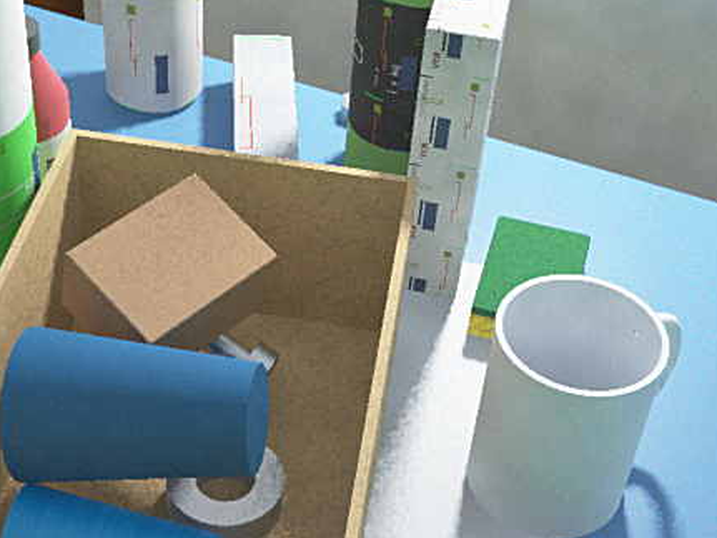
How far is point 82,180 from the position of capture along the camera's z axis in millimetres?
787

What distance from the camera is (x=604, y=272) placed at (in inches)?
35.32

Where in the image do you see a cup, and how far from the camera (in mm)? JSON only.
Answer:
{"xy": [128, 410], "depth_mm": 615}

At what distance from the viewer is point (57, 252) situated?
761 mm

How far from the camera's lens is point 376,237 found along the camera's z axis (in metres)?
0.785

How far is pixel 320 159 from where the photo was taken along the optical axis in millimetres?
965

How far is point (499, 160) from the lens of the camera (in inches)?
38.57

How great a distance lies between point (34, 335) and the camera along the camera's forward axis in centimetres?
63.8

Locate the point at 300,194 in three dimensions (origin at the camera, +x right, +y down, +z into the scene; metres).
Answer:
(-0.033, -0.042, 0.772)

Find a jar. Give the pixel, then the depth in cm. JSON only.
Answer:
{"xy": [152, 17], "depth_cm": 93.0}

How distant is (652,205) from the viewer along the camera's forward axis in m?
0.954

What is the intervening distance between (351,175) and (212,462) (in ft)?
0.679

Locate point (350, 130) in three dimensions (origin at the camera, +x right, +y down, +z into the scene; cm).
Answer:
(-0.6, -9.4, 93.2)
